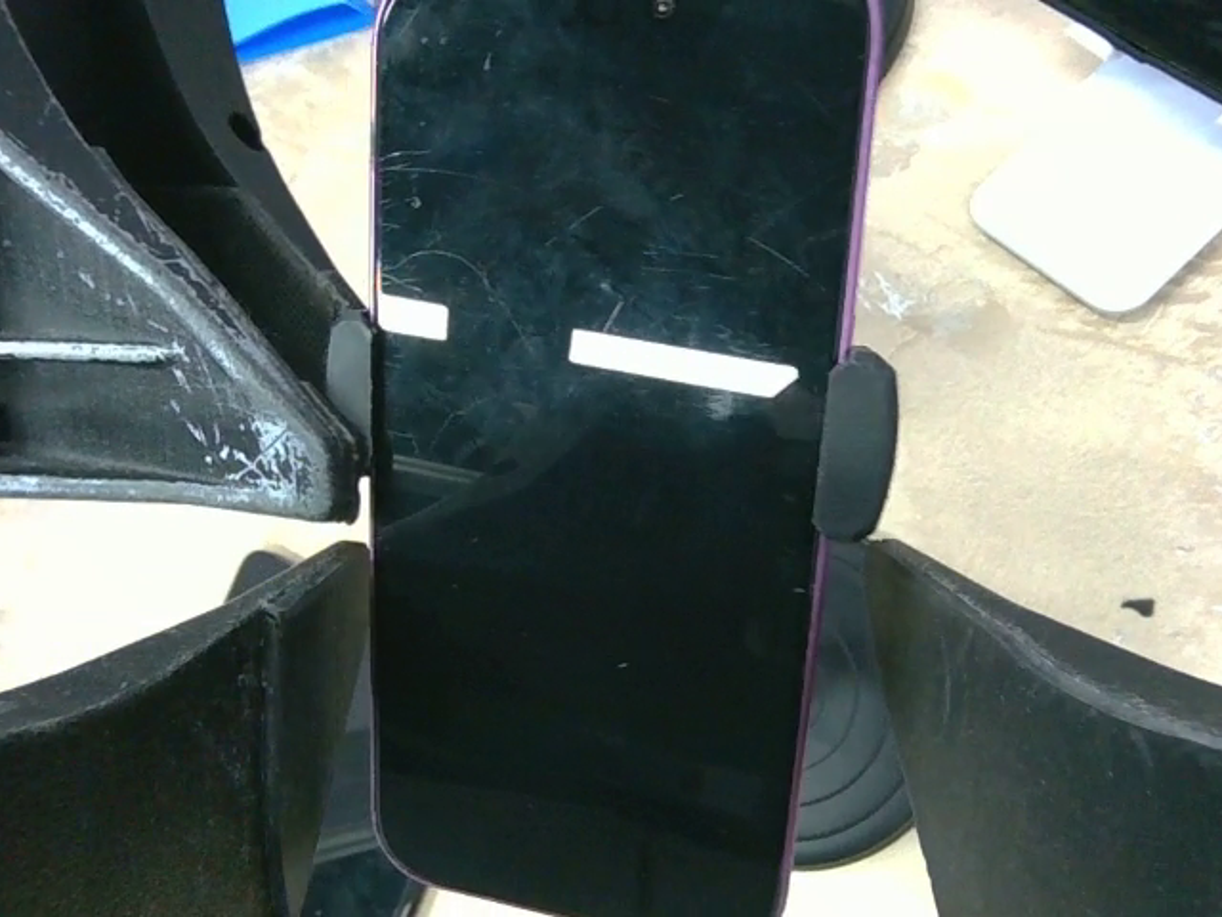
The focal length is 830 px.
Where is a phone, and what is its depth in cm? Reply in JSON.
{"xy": [625, 142], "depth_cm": 11.0}
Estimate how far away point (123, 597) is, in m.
0.410
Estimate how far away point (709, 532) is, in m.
0.118
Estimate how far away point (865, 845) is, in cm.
25.3
